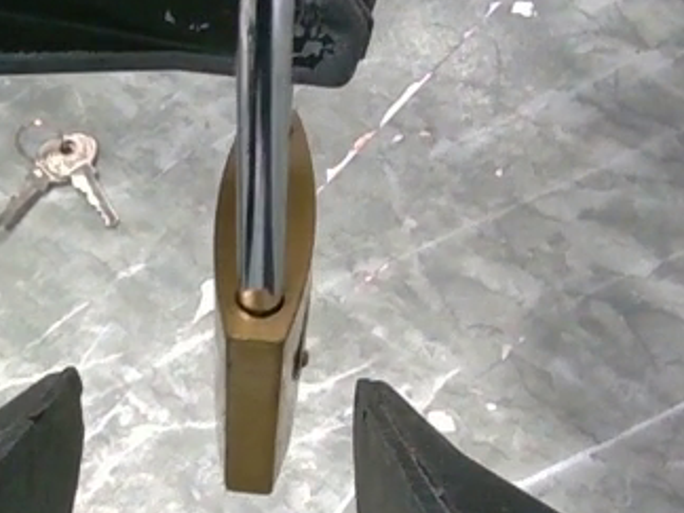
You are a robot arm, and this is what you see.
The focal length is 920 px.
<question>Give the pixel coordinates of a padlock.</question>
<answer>267,351</answer>
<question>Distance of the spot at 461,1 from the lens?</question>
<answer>about 33 centimeters</answer>
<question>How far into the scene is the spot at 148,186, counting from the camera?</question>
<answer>about 33 centimeters</answer>
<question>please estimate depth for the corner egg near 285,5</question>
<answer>I can't see the corner egg here.</answer>
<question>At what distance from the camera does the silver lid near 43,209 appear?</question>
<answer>I don't see a silver lid.</answer>
